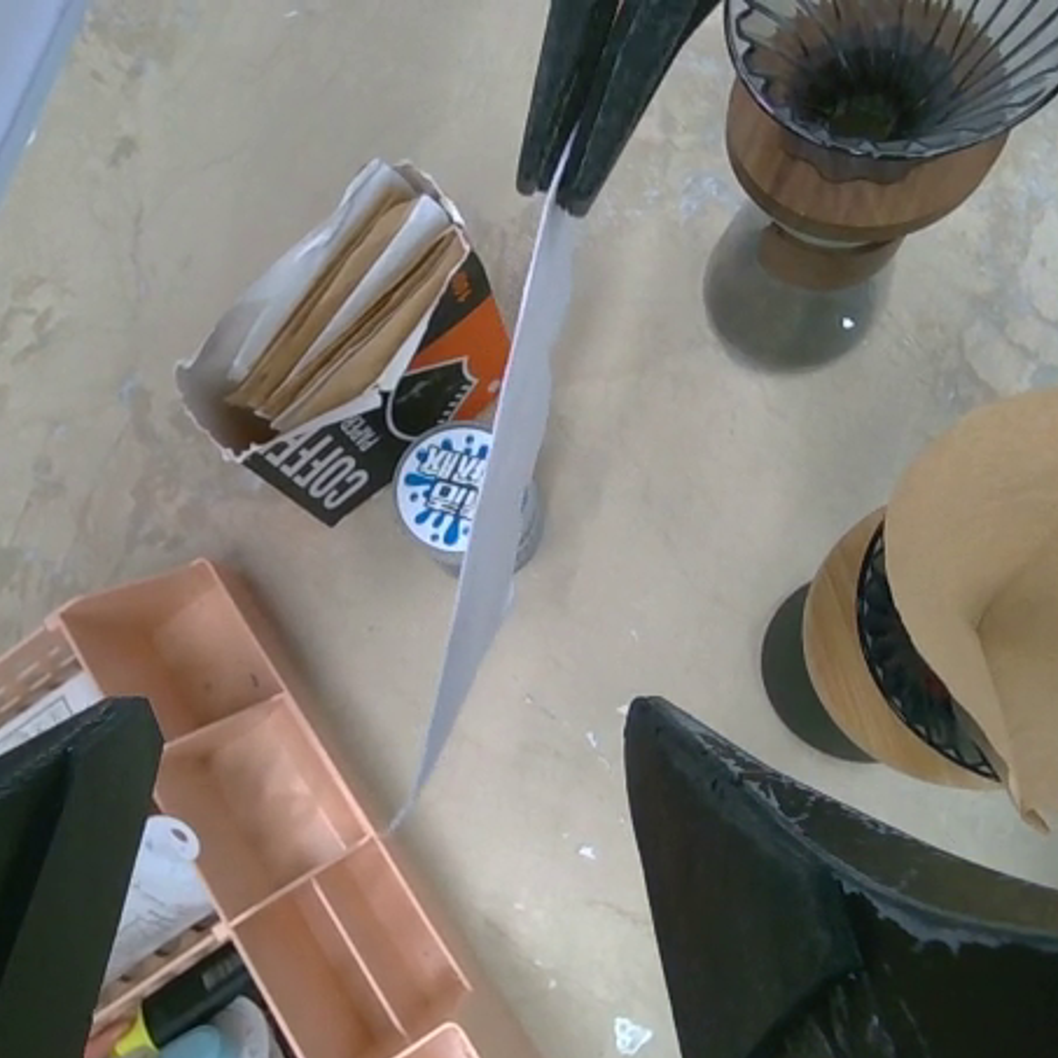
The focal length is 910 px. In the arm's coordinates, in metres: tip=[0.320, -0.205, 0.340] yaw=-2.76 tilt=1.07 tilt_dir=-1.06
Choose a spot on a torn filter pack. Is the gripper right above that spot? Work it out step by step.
Torn filter pack: pixel (370, 339)
Where the gripper would land: (552, 759)
Error right in the picture ≈ -0.060 m
Error up in the picture ≈ 0.172 m
Picture right, in the arm's axes = (cos(yaw), sin(yaw)) = (cos(-2.76), sin(-2.76)) = (-0.928, -0.372)
Picture up, in the arm's axes = (-sin(yaw), cos(yaw)) = (0.372, -0.928)
Move = error right × picture right + error up × picture up = -0.060 × (-0.928, -0.372) + 0.172 × (0.372, -0.928) = (0.120, -0.137) m
New position = tip + move = (0.320, -0.205) + (0.120, -0.137) = (0.440, -0.342) m
Length of the move = √(0.120² + (-0.137)²) = 0.182 m
Lined up (within 0.02 m)? 0.182 ≥ 0.02, so no
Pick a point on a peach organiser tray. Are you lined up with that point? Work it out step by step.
Peach organiser tray: pixel (398, 1026)
Where the gripper would land: (552, 759)
Error right in the picture ≈ -0.063 m
Error up in the picture ≈ -0.113 m
Picture right, in the arm's axes = (cos(yaw), sin(yaw)) = (cos(-2.76), sin(-2.76)) = (-0.928, -0.372)
Picture up, in the arm's axes = (-sin(yaw), cos(yaw)) = (0.372, -0.928)
Move = error right × picture right + error up × picture up = -0.063 × (-0.928, -0.372) + (-0.113) × (0.372, -0.928) = (0.016, 0.128) m
New position = tip + move = (0.320, -0.205) + (0.016, 0.128) = (0.336, -0.077) m
Length of the move = √(0.016² + 0.128²) = 0.129 m
Lined up (within 0.02 m)? 0.129 ≥ 0.02, so no
